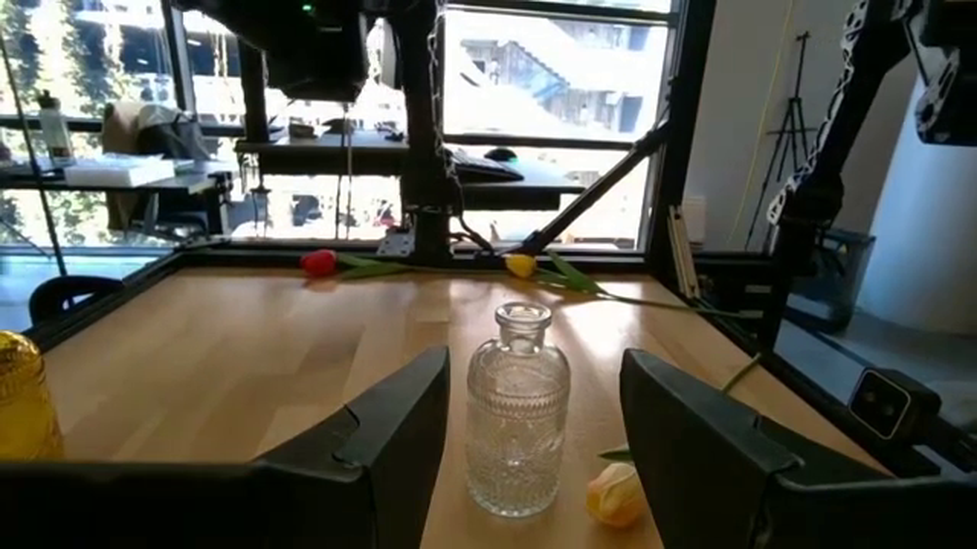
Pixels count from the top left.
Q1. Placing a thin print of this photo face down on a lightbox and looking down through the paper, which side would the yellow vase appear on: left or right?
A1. right

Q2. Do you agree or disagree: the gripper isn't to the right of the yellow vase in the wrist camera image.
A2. disagree

